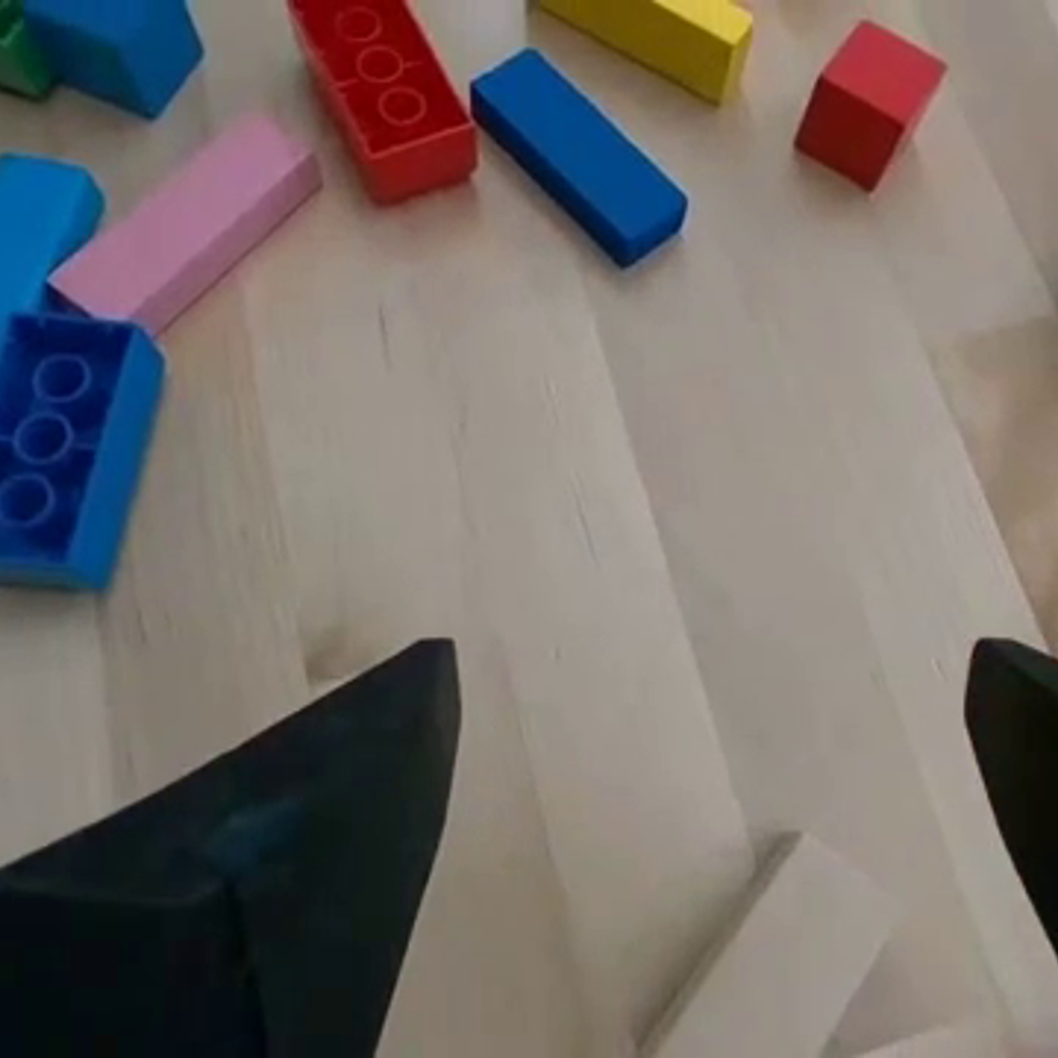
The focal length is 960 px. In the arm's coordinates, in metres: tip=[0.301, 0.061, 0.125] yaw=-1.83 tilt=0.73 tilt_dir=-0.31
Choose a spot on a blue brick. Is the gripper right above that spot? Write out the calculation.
Blue brick: at (42, 442)
Going straight down, the gripper lands at: (649, 797)
Offset right in the image ~ -0.148 m
Offset up in the image ~ 0.079 m
Image right, in the arm's axes = (cos(yaw), sin(yaw)) = (cos(-1.83), sin(-1.83)) = (-0.256, -0.967)
Image up, in the arm's axes = (-sin(yaw), cos(yaw)) = (0.967, -0.256)
Move = offset right * image right + offset up * image up = -0.148 * (-0.256, -0.967) + 0.079 * (0.967, -0.256) = (0.114, 0.123) m
Target = tip + move = (0.301, 0.061) + (0.114, 0.123) = (0.415, 0.184) m
Length of the move = sqrt(0.114**2 + 0.123**2) = 0.168 m
Lined up (within 0.02 m)? 0.168 >= 0.02, so no
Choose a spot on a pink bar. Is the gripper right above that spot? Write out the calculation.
Pink bar: at (189, 224)
Going straight down, the gripper lands at: (649, 797)
Offset right in the image ~ -0.124 m
Offset up in the image ~ 0.145 m
Image right, in the arm's axes = (cos(yaw), sin(yaw)) = (cos(-1.83), sin(-1.83)) = (-0.256, -0.967)
Image up, in the arm's axes = (-sin(yaw), cos(yaw)) = (0.967, -0.256)
Move = offset right * image right + offset up * image up = -0.124 * (-0.256, -0.967) + 0.145 * (0.967, -0.256) = (0.172, 0.083) m
Target = tip + move = (0.301, 0.061) + (0.172, 0.083) = (0.473, 0.144) m
Length of the move = sqrt(0.172**2 + 0.083**2) = 0.191 m
Lined up (within 0.02 m)? 0.191 >= 0.02, so no
